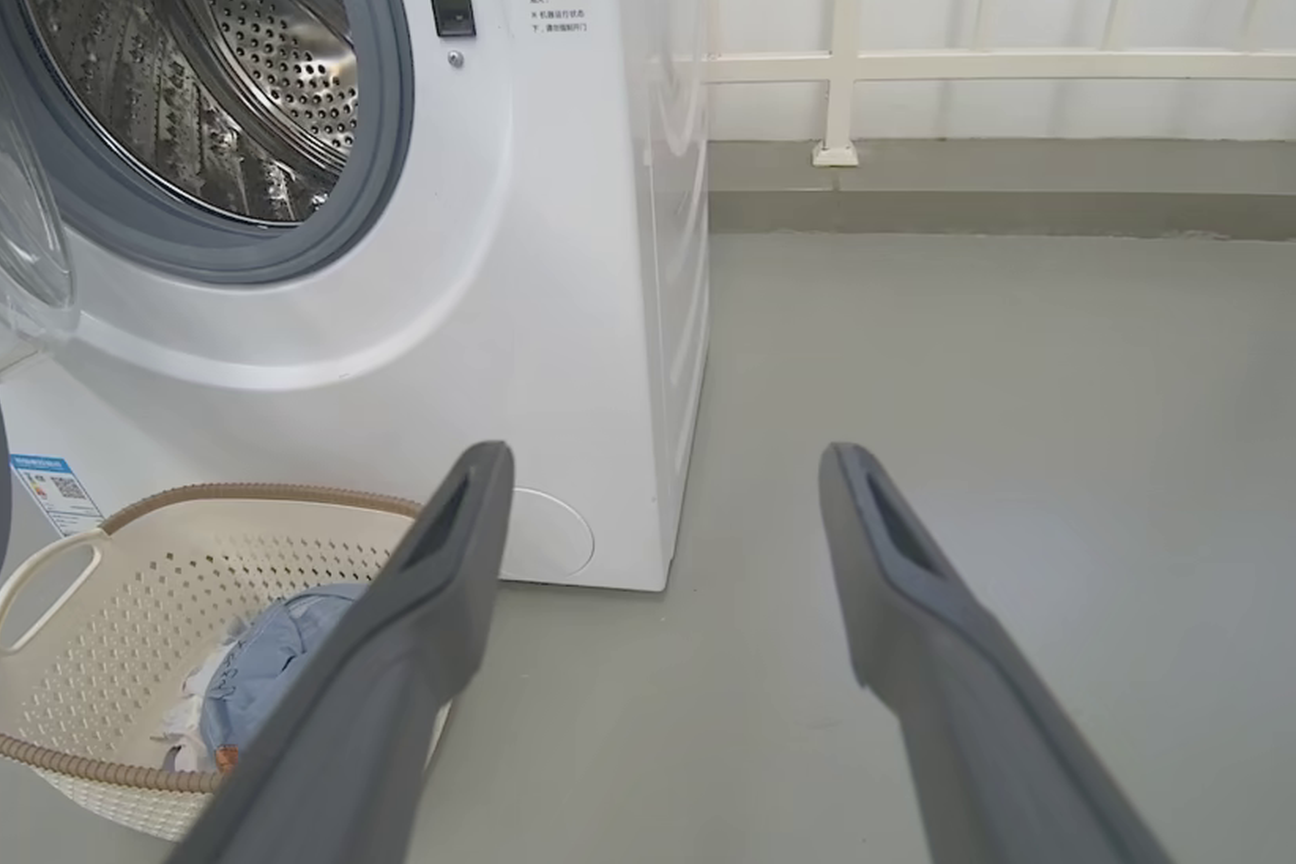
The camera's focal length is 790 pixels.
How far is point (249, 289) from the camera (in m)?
0.534
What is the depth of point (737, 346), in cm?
93.7
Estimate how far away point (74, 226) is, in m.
0.517
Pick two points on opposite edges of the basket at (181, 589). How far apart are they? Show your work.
True size ≈ 22.2 cm
Endpoints: (43, 776), (260, 484)
Apparent size = sqrt((260 - 43)^2 + (776 - 484)^2) = 364 px
